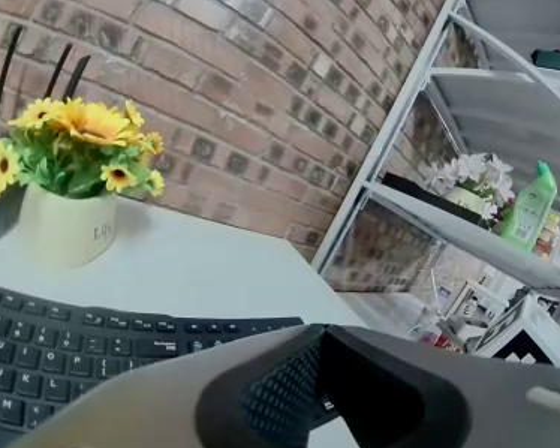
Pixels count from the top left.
> Need to know if pixel (340, 71) is further from the camera than pixel (478, 161). Yes or no?
Yes
> Pixel (304, 349) and pixel (126, 83): distance?
Around 49.3 cm
> Give the depth of pixel (330, 6) relative to the camera.
Around 39.8 cm
